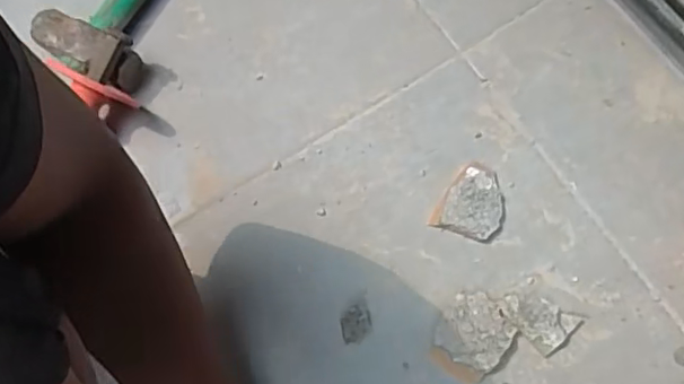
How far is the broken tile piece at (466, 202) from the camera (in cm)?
54.6
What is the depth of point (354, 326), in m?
0.502
